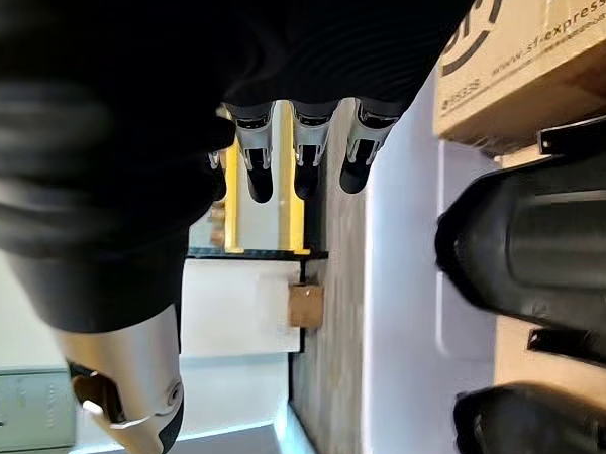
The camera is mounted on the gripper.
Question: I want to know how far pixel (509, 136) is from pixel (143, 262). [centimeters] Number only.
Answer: 35.6

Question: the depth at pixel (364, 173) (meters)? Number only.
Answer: 0.157

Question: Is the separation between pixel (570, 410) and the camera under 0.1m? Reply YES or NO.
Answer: NO.

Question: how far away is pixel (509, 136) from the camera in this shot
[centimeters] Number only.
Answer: 31.9

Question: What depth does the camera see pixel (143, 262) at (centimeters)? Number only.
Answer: 6.1

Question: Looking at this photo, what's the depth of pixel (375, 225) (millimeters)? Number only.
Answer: 430

